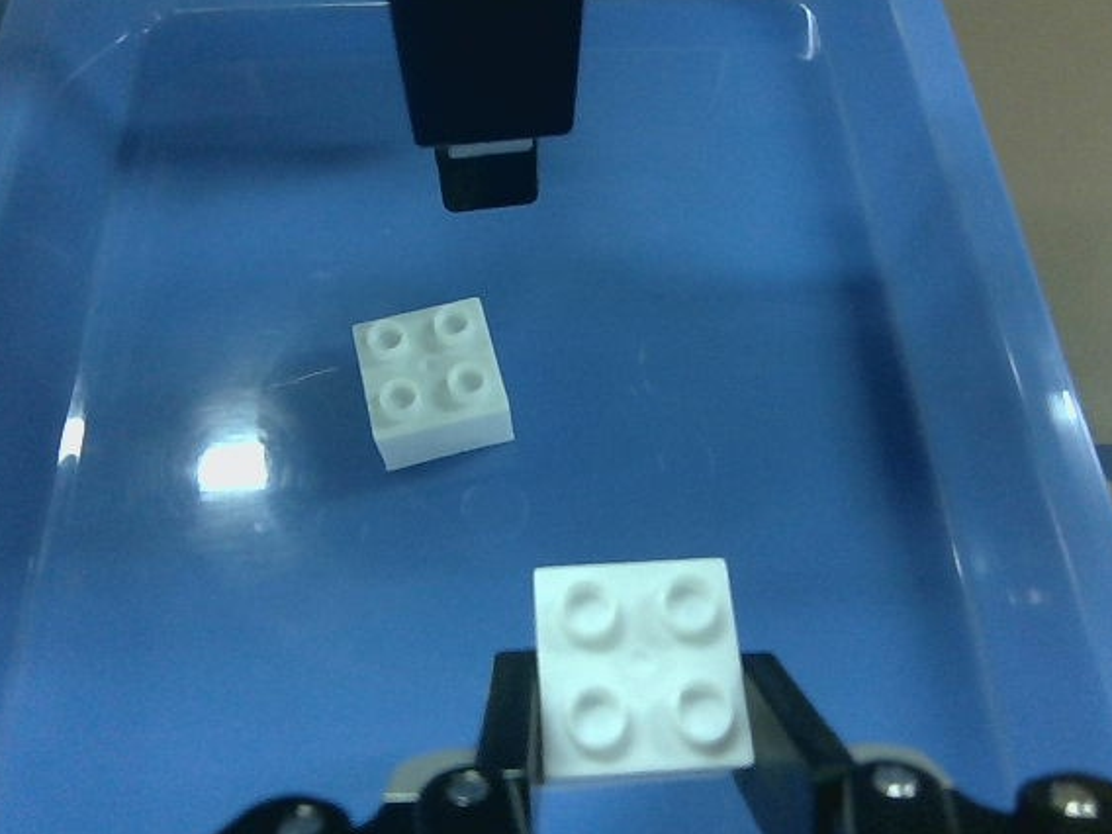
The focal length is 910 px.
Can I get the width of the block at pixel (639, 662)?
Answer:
roughly 3.1 cm
